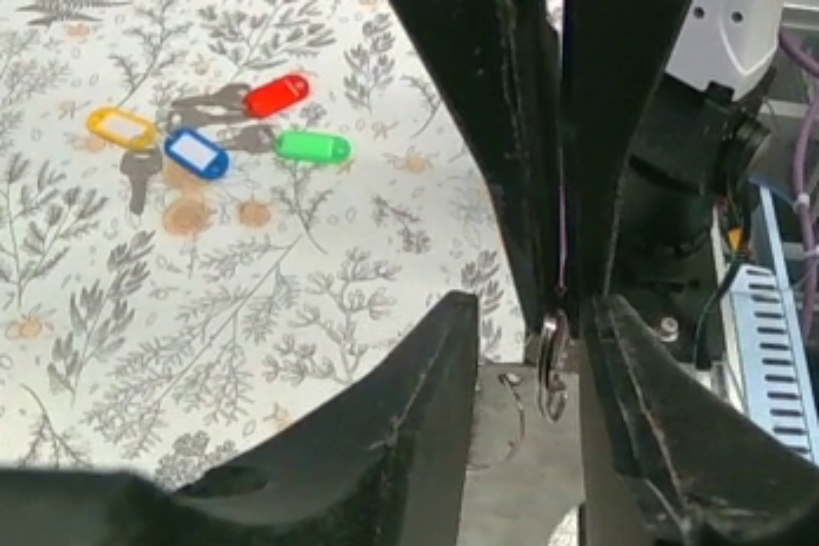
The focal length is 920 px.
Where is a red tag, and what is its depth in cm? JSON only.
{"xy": [264, 102], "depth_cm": 61.9}
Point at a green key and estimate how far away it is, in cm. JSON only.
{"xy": [295, 144], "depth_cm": 59.8}
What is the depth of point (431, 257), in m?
0.55
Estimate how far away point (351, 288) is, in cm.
53.2
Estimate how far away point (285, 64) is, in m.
0.65
